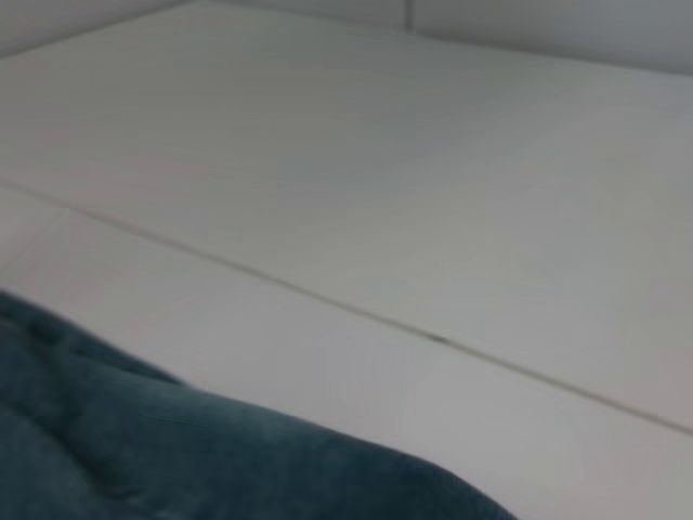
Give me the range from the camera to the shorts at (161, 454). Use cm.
About 28.9 cm

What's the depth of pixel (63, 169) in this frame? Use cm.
About 57.1 cm

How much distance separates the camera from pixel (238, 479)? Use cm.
About 27.9 cm

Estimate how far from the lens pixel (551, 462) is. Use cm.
About 30.6 cm

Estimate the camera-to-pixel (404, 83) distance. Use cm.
About 75.8 cm

